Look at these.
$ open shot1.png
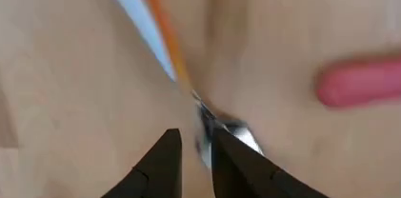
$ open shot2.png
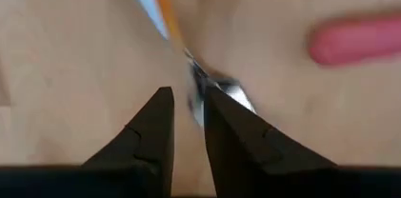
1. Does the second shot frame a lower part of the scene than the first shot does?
yes
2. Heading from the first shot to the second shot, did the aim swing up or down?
down
